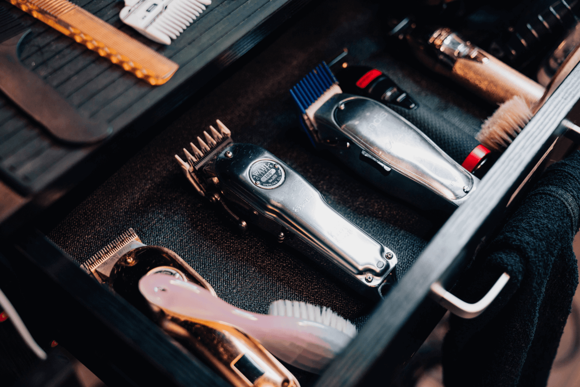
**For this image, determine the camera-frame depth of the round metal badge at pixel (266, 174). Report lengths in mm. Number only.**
330

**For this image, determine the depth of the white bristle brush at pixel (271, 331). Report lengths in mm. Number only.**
271

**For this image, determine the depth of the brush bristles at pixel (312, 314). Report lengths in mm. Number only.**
285

